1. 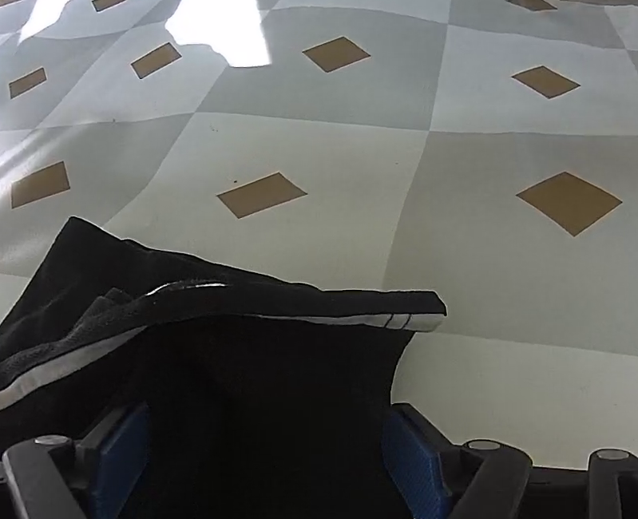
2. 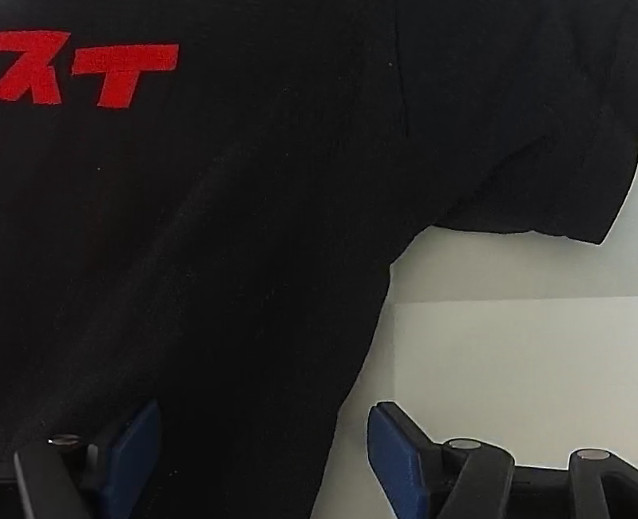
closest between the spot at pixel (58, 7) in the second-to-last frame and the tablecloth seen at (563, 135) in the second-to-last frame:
tablecloth seen at (563, 135) in the second-to-last frame
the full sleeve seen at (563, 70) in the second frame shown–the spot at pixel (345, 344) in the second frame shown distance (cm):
12.2
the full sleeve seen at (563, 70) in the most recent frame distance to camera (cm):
19.1
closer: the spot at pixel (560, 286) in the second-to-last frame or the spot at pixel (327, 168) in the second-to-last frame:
spot at pixel (560, 286) in the second-to-last frame
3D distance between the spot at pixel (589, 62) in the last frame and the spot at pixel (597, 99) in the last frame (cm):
1.8
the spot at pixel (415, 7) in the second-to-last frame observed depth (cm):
53.1
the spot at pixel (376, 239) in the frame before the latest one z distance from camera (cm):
27.9
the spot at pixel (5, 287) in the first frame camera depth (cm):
29.1
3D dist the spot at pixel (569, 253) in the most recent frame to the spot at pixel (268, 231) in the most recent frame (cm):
9.5
